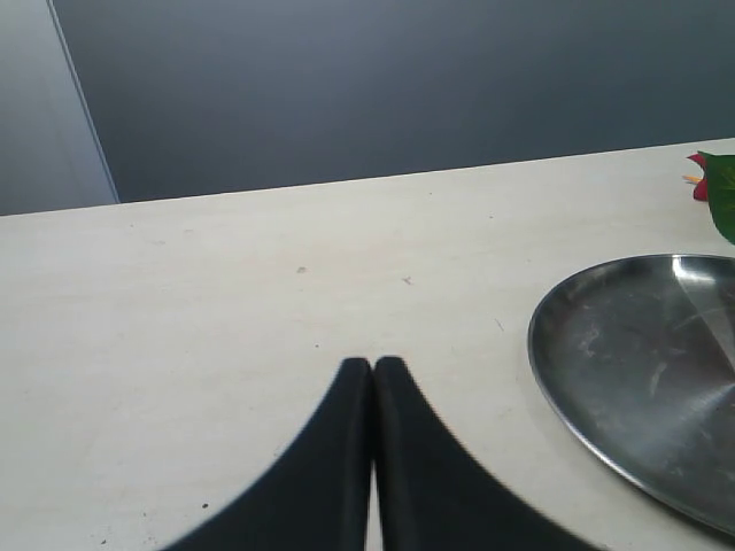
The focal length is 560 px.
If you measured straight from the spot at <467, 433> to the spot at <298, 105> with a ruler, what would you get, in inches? 31.4
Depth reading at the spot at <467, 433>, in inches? 13.7
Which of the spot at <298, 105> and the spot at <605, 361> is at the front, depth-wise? spot at <605, 361>
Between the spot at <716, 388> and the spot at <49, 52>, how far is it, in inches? 39.4
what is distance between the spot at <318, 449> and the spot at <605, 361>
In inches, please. 13.8
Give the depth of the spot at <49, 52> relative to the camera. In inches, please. 36.1
